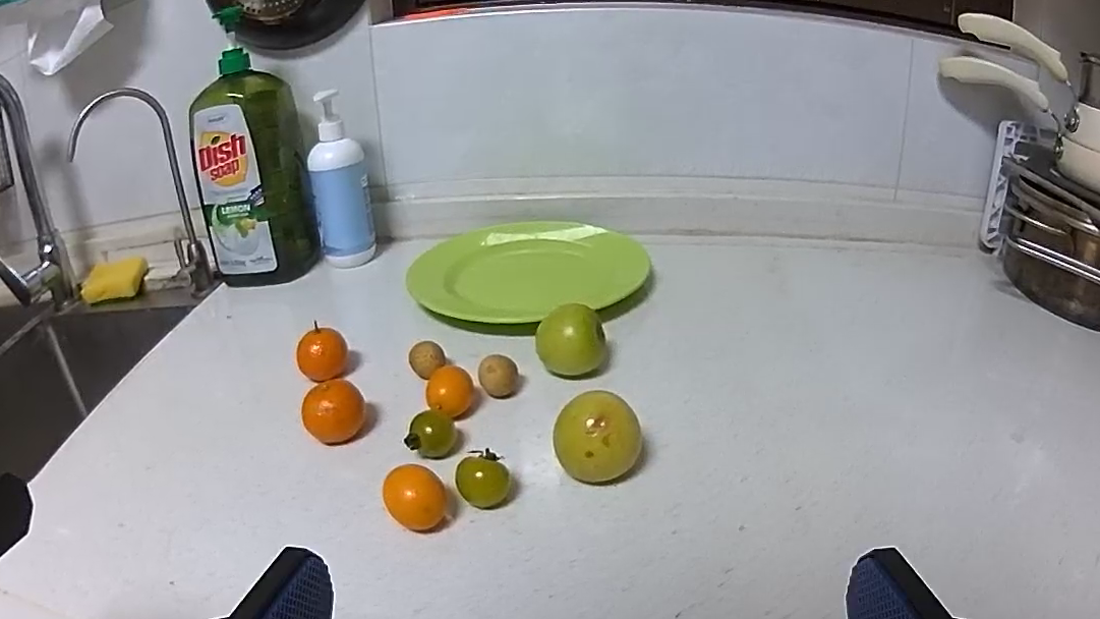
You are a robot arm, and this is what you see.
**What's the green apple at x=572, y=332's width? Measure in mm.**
47 mm

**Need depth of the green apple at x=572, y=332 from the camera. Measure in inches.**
16 in

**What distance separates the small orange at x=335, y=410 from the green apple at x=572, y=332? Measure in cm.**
16 cm

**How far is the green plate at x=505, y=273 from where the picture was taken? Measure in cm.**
59 cm

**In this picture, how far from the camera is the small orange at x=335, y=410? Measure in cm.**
36 cm

